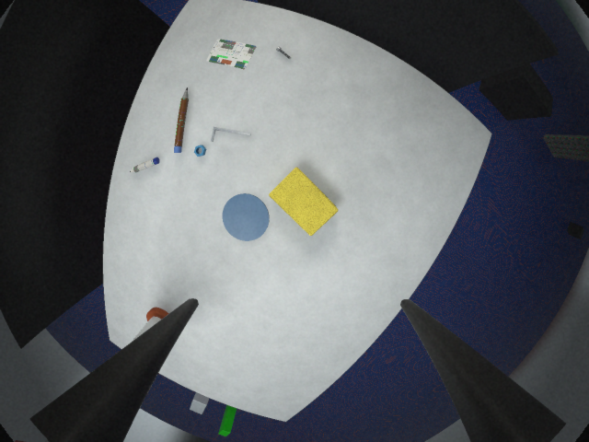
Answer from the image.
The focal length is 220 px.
**Question:** The gripper tips — how far from the hex key? Round it.
**Answer:** 34 cm

**Question:** Lateral offset direction of the nut relative to the TCP: left or right?
**Answer:** Left

**Question:** how far ahead along the gripper direction is the bolt
Round it.
**Answer:** 29 cm

**Question:** How far away does the card sit from the point where this was shot? Round it.
**Answer:** 32 cm

**Question:** What move do the gripper fingers need, in their own frame, to reach the marker near (x=145, y=165)? Round it.
**Answer:** Left 31 cm; up 9 cm; forward 29 cm

